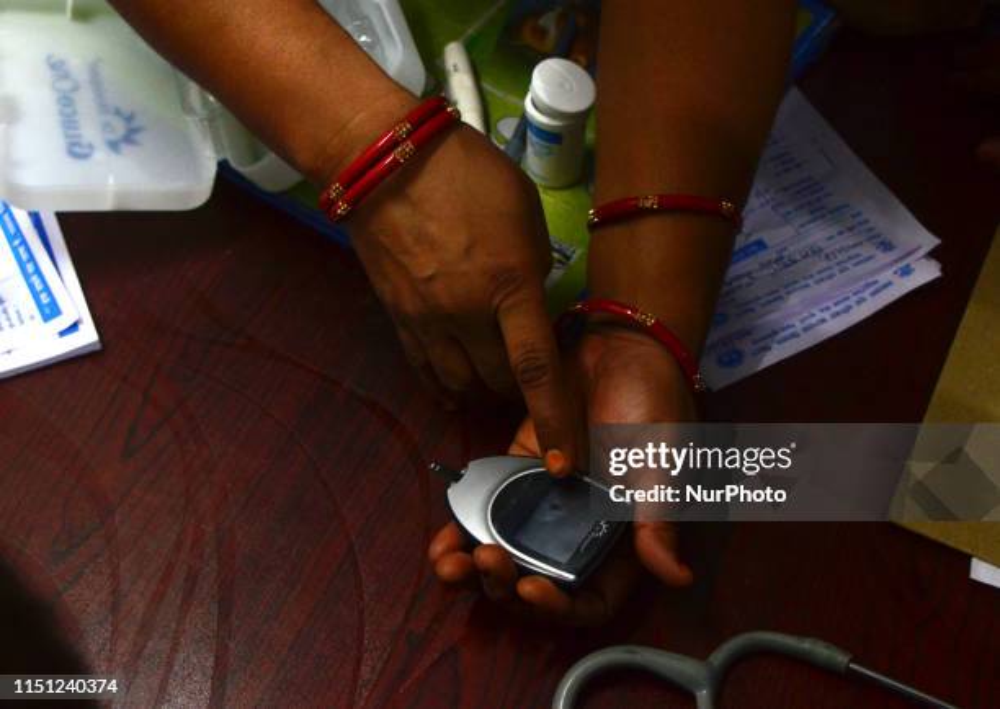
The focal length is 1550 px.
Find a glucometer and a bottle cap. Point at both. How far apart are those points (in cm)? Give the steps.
Glucometer: pixel (533, 515), depth ≈ 60.4 cm
Bottle cap: pixel (562, 89), depth ≈ 69.2 cm
Offset in the image plane ≈ 18.2 cm
Depth offset = 69.2 - 60.4 = 8.8 cm
Total distance = √(offset in the image plane² + depth offset²) = √(18.2² + 8.8²) = 20.2 cm
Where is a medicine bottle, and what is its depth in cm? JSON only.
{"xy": [558, 121], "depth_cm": 69.1}
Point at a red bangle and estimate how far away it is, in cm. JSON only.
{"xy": [662, 205], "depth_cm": 65.4}
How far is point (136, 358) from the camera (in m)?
0.67
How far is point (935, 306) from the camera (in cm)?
71.4
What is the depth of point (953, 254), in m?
0.73
